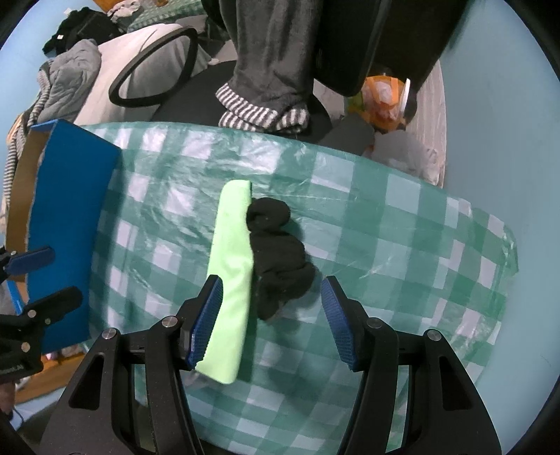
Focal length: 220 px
**Question:** What is the Euclidean distance between the spot at pixel column 344, row 239 and the spot at pixel column 253, row 155?
[a] 0.113 m
[b] 0.234 m
**Answer:** [a]

**Question:** For this image, determine the depth of the spot at pixel column 171, row 152.
[a] 0.212 m
[b] 0.383 m
**Answer:** [a]

**Question:** how far is the spot at pixel column 316, row 324 from the spot at pixel column 373, row 223 in real life
[a] 0.145 m
[b] 0.102 m
[c] 0.072 m
**Answer:** [b]

**Question:** Camera-to-spot at pixel column 373, row 223 range?
[a] 0.174 m
[b] 0.302 m
**Answer:** [a]

**Question:** Which one is farther, camera-wise: the spot at pixel column 407, row 207 or the spot at pixel column 408, row 79?
[a] the spot at pixel column 407, row 207
[b] the spot at pixel column 408, row 79
**Answer:** [b]

**Question:** What depth does the camera see the spot at pixel column 316, row 324 at?
[a] 0.079 m
[b] 0.174 m
[c] 0.036 m
**Answer:** [b]

**Question:** Between the spot at pixel column 408, row 79 and the spot at pixel column 171, row 152, how far is it?
[a] 0.668 m
[b] 0.234 m
[c] 0.138 m
[d] 0.395 m
**Answer:** [a]

**Question:** Give the depth of the spot at pixel column 344, row 239 relative to the camera.
[a] 0.549 m
[b] 0.258 m
[c] 0.377 m
[d] 0.177 m
**Answer:** [d]

